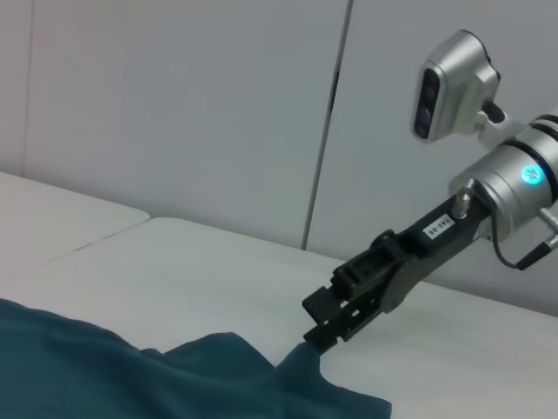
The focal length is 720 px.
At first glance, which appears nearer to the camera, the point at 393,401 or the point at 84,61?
the point at 393,401

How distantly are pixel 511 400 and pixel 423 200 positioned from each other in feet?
0.940

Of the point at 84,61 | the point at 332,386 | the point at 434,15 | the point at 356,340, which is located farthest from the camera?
the point at 84,61

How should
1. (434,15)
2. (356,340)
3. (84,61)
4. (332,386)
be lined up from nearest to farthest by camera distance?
1. (332,386)
2. (356,340)
3. (434,15)
4. (84,61)

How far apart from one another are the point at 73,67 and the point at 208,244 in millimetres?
287

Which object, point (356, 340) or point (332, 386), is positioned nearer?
point (332, 386)

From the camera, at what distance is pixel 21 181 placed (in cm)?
90.9

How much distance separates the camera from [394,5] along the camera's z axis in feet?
2.524

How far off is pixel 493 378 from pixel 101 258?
37.6 cm

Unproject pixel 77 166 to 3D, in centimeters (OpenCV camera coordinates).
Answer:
(-25.7, -5.5, 91.1)

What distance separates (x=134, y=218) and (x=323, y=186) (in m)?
0.225

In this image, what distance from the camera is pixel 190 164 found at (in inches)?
34.18

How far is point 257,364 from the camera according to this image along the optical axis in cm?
52.4

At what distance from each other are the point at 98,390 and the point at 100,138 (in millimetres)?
502

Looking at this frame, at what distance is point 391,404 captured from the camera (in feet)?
1.648

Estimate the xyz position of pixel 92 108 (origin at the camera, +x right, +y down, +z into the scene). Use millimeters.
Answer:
(-231, -125, 889)

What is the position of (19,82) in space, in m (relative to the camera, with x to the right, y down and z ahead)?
(-0.328, -0.160, 0.909)

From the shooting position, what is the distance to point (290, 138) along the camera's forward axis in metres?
0.828

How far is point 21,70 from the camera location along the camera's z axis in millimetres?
904

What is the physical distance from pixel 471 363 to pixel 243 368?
0.716 feet

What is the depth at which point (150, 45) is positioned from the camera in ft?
2.793

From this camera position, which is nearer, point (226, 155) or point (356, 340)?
point (356, 340)

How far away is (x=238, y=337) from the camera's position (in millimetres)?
555
